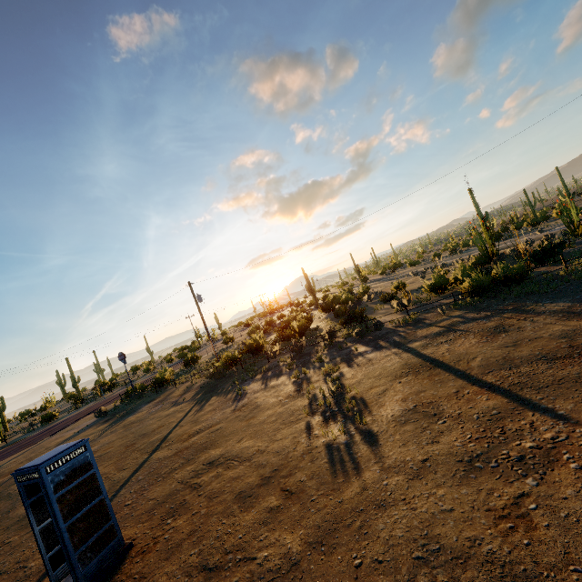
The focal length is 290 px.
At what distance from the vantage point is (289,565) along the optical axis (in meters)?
4.69

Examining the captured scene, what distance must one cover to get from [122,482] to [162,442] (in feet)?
8.88

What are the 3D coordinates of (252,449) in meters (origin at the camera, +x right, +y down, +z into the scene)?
(-1.22, 5.00, 9.17)

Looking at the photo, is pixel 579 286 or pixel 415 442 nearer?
pixel 415 442

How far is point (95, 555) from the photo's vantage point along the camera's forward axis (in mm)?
6090

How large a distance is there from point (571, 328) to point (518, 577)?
339 inches

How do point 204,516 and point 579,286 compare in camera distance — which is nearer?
point 204,516

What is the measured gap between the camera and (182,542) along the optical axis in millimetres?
6199

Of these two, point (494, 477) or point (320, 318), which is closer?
point (494, 477)

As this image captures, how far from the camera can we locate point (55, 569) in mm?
6180

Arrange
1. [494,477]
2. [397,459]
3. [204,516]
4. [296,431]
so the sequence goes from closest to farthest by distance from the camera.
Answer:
[494,477] → [397,459] → [204,516] → [296,431]

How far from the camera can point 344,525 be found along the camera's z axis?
16.6 ft

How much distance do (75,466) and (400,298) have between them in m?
26.5

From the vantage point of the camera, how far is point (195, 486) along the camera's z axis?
8344 millimetres

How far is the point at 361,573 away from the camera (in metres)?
4.14

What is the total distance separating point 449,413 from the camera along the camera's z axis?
7.08 m

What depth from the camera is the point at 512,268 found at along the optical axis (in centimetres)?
1617

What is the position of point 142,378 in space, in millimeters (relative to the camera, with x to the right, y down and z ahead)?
(-24509, 14466, 47969)

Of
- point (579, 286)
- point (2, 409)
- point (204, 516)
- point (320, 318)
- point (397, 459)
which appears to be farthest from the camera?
point (2, 409)

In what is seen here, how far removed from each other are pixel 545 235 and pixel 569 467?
33.1 metres

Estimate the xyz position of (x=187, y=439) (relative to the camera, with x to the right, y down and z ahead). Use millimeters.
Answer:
(-4375, 6303, 12336)

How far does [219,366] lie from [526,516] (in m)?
22.5

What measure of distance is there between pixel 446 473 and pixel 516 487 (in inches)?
42.8
